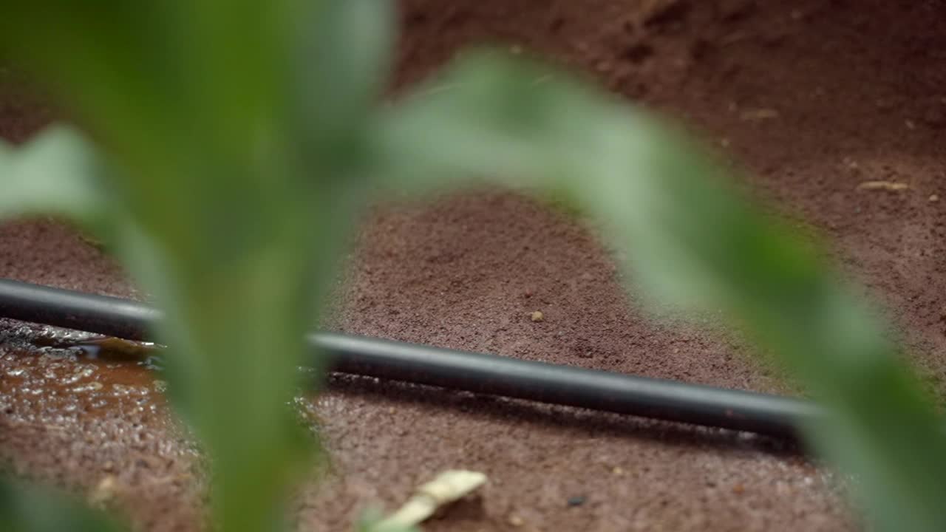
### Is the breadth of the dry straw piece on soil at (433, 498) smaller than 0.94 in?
Yes.

